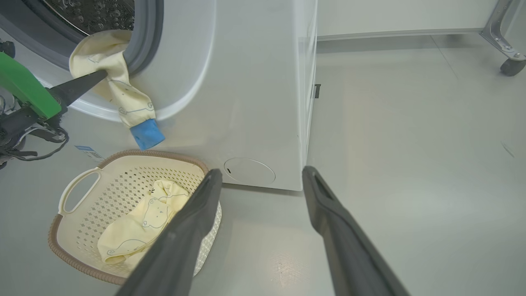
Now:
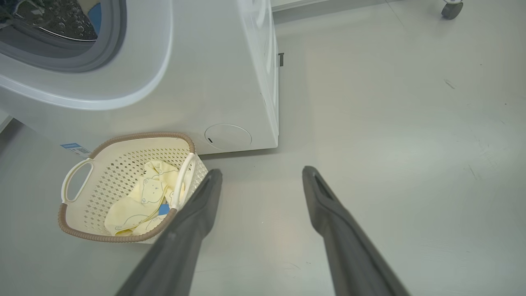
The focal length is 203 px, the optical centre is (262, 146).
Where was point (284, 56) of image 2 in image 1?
[321, 87]
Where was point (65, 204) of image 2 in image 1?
[60, 216]
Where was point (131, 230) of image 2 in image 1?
[125, 257]
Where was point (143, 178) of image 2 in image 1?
[150, 197]
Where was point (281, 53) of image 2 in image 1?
[317, 84]
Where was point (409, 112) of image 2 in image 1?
[460, 176]
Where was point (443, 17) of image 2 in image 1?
[501, 72]
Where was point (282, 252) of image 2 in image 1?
out of view
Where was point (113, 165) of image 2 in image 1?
[122, 177]
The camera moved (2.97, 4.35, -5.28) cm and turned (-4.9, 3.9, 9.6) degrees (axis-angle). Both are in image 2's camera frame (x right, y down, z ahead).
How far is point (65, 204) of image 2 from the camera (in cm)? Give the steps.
Match in image 1: (60, 216)
Lens distortion: too large to triangulate
Depth: about 40.7 cm
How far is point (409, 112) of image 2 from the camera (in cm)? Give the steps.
Match in image 1: (460, 176)
Lens distortion: too large to triangulate
Depth: about 50.8 cm
